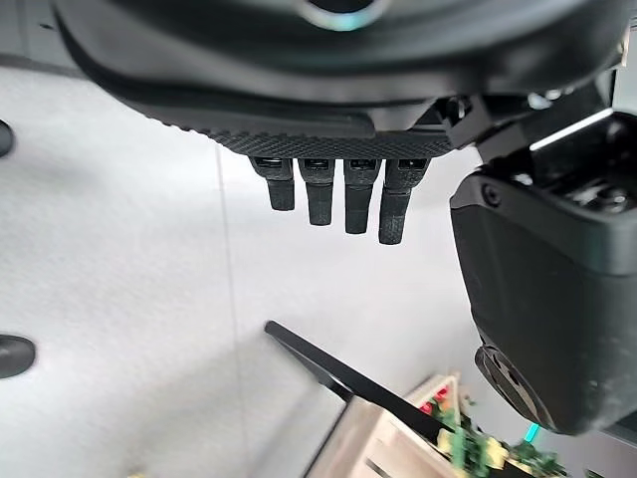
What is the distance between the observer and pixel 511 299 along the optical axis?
7.0cm

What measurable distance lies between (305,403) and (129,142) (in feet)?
2.433

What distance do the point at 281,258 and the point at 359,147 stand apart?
666 millimetres

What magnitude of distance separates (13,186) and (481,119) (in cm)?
61.0

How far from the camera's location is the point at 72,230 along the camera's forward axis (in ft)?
1.547

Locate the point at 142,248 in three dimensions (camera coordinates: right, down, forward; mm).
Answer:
(-340, -3, 537)

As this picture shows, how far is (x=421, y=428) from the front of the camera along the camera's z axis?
0.423 meters

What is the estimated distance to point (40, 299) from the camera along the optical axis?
455 millimetres

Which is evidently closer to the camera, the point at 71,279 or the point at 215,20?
the point at 215,20

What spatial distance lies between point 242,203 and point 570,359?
2.144ft

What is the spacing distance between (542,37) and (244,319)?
27.90 inches

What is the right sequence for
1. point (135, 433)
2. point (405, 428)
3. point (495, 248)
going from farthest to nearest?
point (135, 433) → point (405, 428) → point (495, 248)

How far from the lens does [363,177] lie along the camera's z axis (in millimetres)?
136

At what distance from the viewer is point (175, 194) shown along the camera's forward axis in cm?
56.2

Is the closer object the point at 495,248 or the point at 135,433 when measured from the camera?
the point at 495,248

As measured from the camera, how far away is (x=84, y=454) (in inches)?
19.98

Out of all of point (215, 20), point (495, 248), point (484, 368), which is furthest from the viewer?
point (484, 368)

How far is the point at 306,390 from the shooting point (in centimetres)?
83.6

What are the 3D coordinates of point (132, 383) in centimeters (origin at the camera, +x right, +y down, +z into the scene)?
(-36.6, 24.4, 54.8)

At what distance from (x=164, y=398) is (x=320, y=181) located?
0.633m

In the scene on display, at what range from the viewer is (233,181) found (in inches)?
24.96

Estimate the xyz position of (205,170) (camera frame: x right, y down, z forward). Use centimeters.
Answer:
(-25.2, -15.7, 59.3)

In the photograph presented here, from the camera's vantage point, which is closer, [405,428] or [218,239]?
[405,428]
